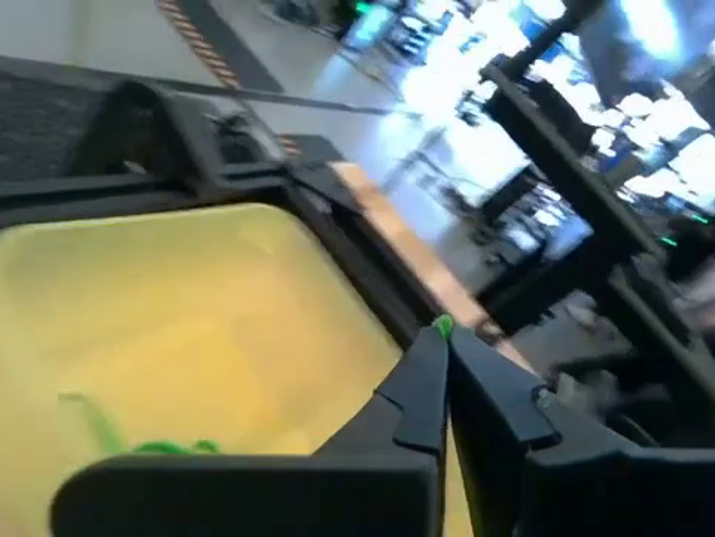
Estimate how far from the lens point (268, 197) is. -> About 13.1 in
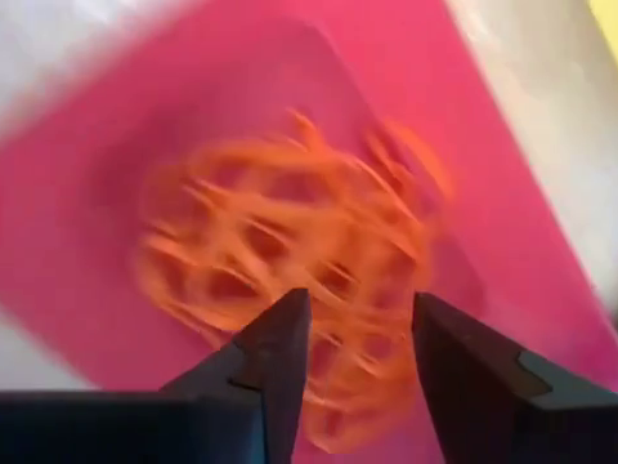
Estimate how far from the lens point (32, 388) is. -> About 6.6 in
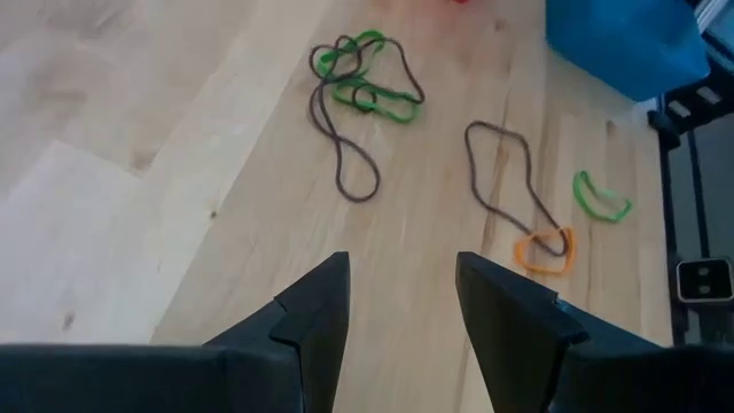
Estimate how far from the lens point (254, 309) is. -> About 8.4 in
